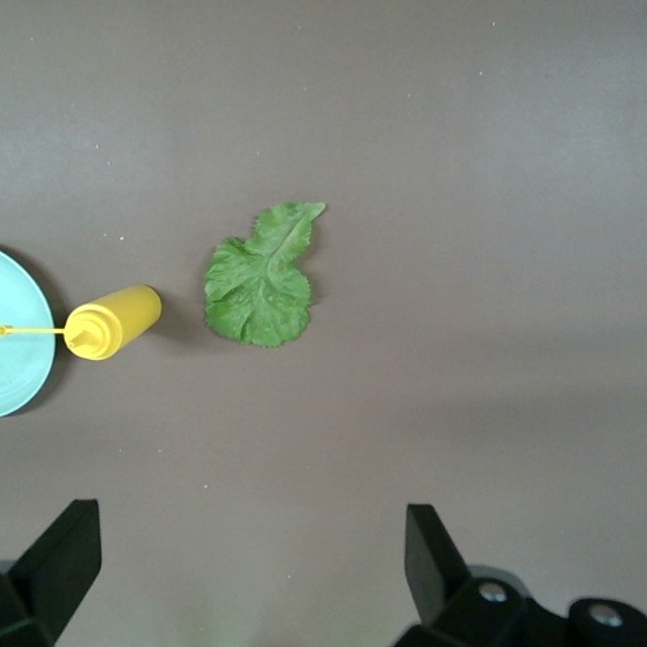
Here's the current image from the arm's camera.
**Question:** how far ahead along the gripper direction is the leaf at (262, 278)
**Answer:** About 39 centimeters.

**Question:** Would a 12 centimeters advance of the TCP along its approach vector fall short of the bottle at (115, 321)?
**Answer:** yes

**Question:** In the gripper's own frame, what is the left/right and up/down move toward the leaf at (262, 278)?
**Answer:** The gripper should go 2 centimeters left and 6 centimeters up.

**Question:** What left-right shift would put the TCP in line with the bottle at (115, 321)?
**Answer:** Approximately 13 centimeters left.

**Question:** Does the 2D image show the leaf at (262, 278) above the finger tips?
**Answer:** Yes.

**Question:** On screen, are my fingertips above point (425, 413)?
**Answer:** No.

